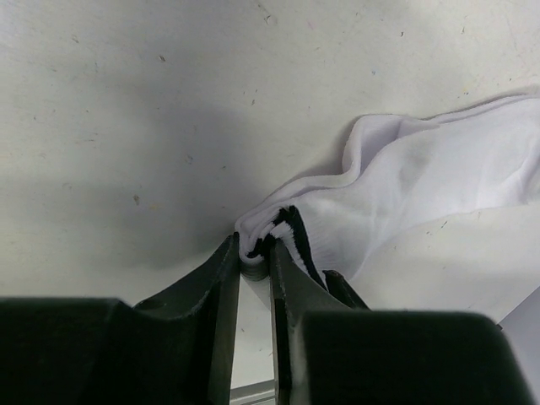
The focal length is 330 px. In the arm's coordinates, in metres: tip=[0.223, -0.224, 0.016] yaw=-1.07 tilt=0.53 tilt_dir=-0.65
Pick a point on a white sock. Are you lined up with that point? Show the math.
White sock: pixel (413, 172)
Spot straight below the gripper: (249, 235)
Error right in the picture ~ 0.100 m
Error up in the picture ~ 0.007 m
Picture right, in the arm's axes = (cos(yaw), sin(yaw)) = (cos(-1.07), sin(-1.07)) = (0.480, -0.877)
Picture up, in the arm's axes = (-sin(yaw), cos(yaw)) = (0.877, 0.480)
Move = error right * picture right + error up * picture up = 0.100 * (0.480, -0.877) + 0.007 * (0.877, 0.480) = (0.054, -0.084) m
Goal = tip + move = (0.223, -0.224) + (0.054, -0.084) = (0.277, -0.308) m
Distance to move = sqrt(0.054**2 + (-0.084)**2) = 0.100 m
Lined up (within 0.02 m)? 0.100 >= 0.02, so no
